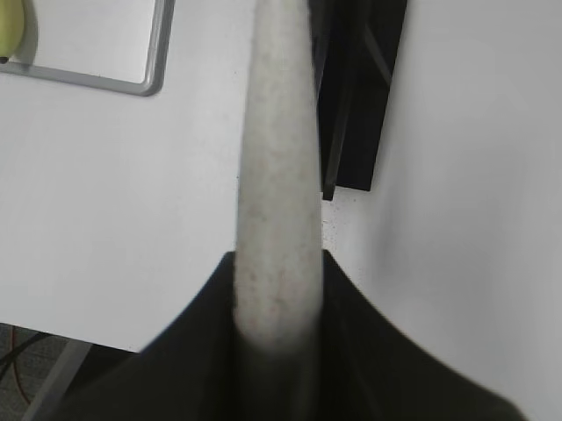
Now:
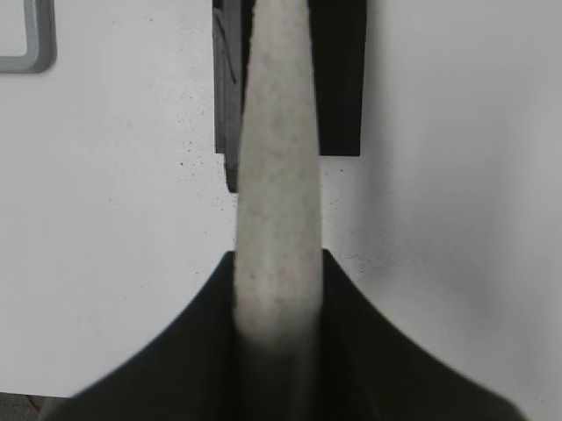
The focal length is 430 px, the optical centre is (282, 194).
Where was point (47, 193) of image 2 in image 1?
[134, 184]
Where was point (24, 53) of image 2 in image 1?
[141, 81]
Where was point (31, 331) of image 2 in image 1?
[97, 289]
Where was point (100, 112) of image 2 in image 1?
[185, 131]
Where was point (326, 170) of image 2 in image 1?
[343, 198]
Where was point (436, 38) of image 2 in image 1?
[437, 115]
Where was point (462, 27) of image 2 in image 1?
[456, 110]
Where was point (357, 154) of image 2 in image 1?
[369, 190]
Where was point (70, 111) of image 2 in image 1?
[163, 127]
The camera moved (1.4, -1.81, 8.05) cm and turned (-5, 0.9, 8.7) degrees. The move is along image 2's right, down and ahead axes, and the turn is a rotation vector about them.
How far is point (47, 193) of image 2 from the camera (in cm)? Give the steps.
Match in image 1: (134, 184)
Lens distortion: small
With the camera's turn undone = (134, 184) rotated by (5, -0.9, -8.7) degrees = (123, 170)
Parallax in x = 123 - 47 = 76 px
Pixels from centre = 123 - 282 = -159 px
Depth = (focal length · move right - pixels from centre · move ahead) / parallax = (430 · 1.4 - (-159) · 8.05) / 76 = (602 - (-1279.95)) / 76 = 1881.95 / 76 = 24.8 cm
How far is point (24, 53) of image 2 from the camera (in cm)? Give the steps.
Match in image 1: (141, 81)
Lens distortion: small
With the camera's turn undone = (141, 81) rotated by (5, -0.9, -8.7) degrees = (111, 63)
Parallax in x = 111 - 24 = 87 px
Pixels from centre = 111 - 282 = -171 px
Depth = (focal length · move right - pixels from centre · move ahead) / parallax = (430 · 1.4 - (-171) · 8.05) / 87 = (602 - (-1376.55)) / 87 = 1978.55 / 87 = 22.7 cm
